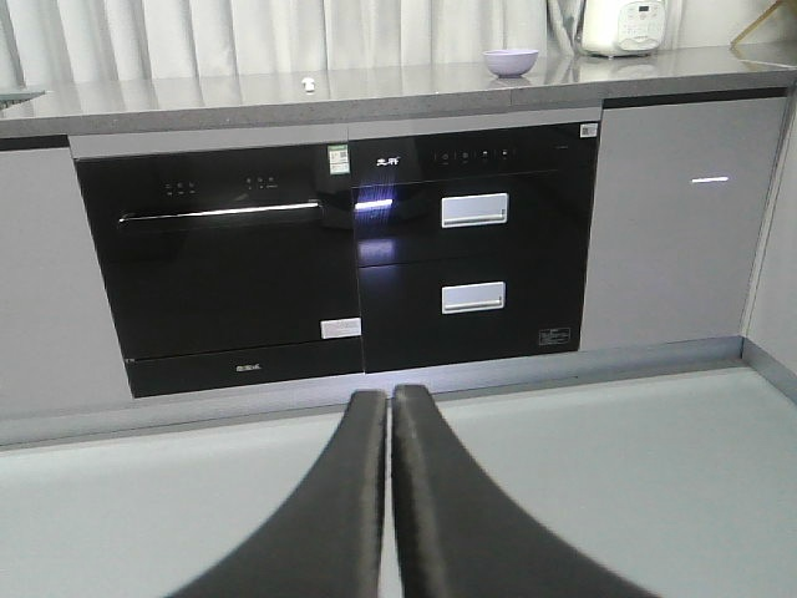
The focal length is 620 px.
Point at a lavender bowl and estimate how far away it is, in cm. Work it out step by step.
Pixel: (511, 60)
Opposite edges: (487, 64), (534, 62)
Size in pixels = √((534 − 487)² + (64 − 62)²) = 47 px
Physical size ≈ 11.2 cm
Distance from the camera = focal length × physical size / size in pixels = 620 × 11.2 / 47 = 147.7 cm
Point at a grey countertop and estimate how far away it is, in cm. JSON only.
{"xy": [375, 99], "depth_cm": 134.1}
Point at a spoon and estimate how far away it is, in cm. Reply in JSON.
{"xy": [308, 84], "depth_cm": 154.3}
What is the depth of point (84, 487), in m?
1.44
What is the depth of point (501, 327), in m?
1.64
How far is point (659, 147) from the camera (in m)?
1.48
